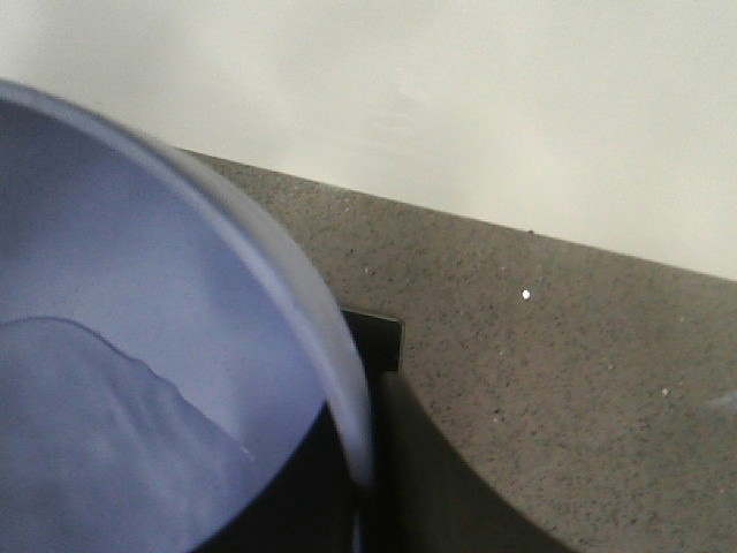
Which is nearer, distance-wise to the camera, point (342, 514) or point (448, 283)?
point (342, 514)

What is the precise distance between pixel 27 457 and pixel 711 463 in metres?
0.426

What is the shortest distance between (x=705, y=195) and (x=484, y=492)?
423mm

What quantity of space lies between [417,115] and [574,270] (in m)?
0.191

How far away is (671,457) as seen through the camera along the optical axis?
39.8 centimetres

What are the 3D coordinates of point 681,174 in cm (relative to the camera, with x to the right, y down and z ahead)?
(21.8, -6.3, 40.2)

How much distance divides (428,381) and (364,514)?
299 mm

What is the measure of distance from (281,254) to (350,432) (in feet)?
0.194

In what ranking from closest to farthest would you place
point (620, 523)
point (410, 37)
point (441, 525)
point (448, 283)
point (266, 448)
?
1. point (441, 525)
2. point (266, 448)
3. point (410, 37)
4. point (620, 523)
5. point (448, 283)

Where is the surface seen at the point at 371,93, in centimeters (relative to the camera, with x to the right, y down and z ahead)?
(-0.1, -11.0, 36.4)

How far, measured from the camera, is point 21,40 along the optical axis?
0.354 meters

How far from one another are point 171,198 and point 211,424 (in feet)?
0.203

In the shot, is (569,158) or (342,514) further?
(569,158)

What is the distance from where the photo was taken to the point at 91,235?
0.153 m

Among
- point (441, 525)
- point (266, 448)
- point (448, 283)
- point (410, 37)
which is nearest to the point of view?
point (441, 525)

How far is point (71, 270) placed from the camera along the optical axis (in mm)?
159

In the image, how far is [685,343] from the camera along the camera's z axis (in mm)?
453

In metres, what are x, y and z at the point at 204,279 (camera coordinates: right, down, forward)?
(-0.043, 0.004, 0.144)

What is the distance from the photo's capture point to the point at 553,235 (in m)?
0.478

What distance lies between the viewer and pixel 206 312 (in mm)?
148

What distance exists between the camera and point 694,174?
400mm

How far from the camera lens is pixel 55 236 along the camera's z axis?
155 millimetres

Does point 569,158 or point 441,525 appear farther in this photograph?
point 569,158
